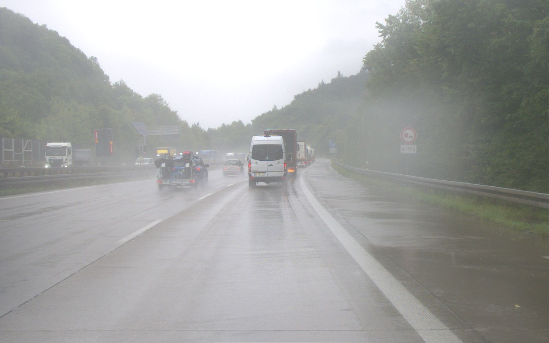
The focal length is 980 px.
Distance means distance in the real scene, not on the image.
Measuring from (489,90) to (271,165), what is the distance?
11431 millimetres

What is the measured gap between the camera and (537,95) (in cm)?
3589

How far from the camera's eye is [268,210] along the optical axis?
159 feet

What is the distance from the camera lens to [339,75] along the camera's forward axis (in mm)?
44409

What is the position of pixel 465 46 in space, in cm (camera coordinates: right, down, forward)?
(808, -507, 4107)

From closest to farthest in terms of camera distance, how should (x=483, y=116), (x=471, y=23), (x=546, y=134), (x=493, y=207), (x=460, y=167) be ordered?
(x=493, y=207) → (x=546, y=134) → (x=471, y=23) → (x=483, y=116) → (x=460, y=167)

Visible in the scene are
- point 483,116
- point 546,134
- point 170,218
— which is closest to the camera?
point 170,218

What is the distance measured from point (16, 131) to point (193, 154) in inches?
331

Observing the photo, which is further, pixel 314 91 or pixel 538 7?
pixel 314 91

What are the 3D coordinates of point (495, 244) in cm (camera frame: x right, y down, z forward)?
(994, 337, 4360)

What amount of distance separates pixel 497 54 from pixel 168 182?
15077mm

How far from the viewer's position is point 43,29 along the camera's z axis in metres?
44.7

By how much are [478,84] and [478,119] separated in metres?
1.56

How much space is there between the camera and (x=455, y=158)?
51.5m

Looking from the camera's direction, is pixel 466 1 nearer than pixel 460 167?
Yes

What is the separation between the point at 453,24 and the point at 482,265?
10.7 m

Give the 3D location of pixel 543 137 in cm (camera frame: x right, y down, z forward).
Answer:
(911, -102, 3289)

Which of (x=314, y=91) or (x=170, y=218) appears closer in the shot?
(x=170, y=218)

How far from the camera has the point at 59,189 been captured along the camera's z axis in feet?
148

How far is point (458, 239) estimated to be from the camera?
4384 centimetres

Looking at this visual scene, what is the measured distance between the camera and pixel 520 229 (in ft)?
66.7

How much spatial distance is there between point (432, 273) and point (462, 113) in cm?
814

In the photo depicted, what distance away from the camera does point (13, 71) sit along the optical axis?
4450 centimetres
